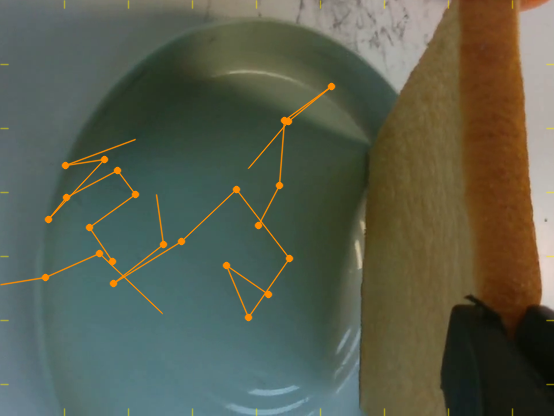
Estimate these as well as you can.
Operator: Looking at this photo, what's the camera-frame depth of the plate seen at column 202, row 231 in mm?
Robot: about 164 mm
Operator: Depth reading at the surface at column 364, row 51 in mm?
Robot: about 240 mm
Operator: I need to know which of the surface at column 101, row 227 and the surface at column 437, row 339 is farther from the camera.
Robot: the surface at column 101, row 227
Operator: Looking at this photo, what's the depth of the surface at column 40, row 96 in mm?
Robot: about 144 mm
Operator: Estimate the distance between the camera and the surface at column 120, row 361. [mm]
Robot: about 150 mm
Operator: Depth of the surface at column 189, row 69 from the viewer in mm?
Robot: about 163 mm
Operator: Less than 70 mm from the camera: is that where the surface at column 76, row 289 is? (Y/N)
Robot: N
